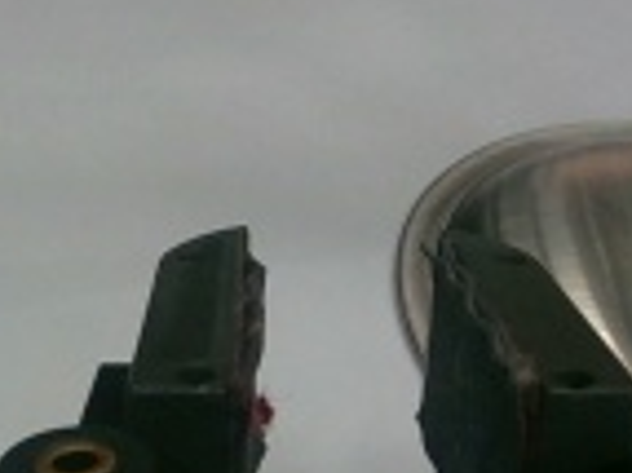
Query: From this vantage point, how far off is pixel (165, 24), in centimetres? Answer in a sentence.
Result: The range from the camera to pixel (165, 24) is 29.7 centimetres.
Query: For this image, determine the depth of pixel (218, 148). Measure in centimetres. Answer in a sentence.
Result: From where the picture was taken, pixel (218, 148) is about 24.7 centimetres away.
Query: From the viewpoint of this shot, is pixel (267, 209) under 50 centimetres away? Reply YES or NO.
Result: YES
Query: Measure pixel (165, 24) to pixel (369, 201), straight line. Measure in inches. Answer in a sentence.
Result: The vector from pixel (165, 24) to pixel (369, 201) has a length of 4.1 inches.
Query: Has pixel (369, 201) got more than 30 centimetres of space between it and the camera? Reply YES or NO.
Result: NO
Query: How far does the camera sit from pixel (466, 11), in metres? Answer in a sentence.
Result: From the lens, pixel (466, 11) is about 0.323 metres away.
